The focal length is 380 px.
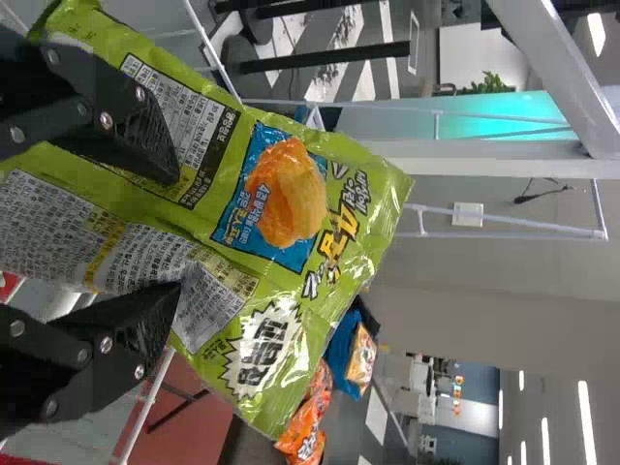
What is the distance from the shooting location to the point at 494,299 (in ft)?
4.67

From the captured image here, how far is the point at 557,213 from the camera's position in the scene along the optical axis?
1.43 meters

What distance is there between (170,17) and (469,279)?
5.418 feet

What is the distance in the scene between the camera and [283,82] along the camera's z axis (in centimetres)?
251.7

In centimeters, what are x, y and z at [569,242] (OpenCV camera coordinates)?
(91.1, 4.5, 135.3)

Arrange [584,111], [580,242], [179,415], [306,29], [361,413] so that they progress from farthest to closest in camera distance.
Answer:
[361,413] → [306,29] → [179,415] → [580,242] → [584,111]

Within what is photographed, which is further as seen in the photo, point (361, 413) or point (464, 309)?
point (361, 413)

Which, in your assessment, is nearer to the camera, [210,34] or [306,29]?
[210,34]

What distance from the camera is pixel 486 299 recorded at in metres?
1.44

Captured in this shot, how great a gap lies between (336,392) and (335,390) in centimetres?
3.5

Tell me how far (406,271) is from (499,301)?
1.173 feet

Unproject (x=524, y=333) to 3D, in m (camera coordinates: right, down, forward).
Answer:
(0.854, 0.422, 1.540)

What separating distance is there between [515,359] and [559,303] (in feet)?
1.78

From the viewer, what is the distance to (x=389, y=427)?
7.03 metres

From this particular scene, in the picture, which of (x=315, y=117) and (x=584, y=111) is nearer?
(x=584, y=111)

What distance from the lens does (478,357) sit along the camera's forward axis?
1841mm

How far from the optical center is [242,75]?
202.9cm

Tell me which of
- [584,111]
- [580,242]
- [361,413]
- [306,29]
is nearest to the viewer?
[584,111]

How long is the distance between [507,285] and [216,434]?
1.65 meters

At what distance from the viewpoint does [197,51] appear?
1778mm

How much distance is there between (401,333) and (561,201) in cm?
91.3

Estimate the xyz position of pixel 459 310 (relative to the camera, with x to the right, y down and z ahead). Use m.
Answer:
(0.593, 0.329, 1.554)

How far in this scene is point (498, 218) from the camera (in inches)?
51.28
